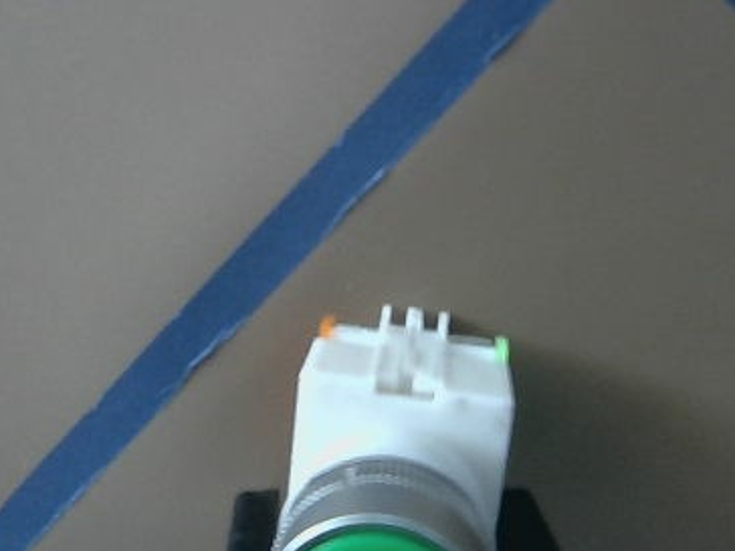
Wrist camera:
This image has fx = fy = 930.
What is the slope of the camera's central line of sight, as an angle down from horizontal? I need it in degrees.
72

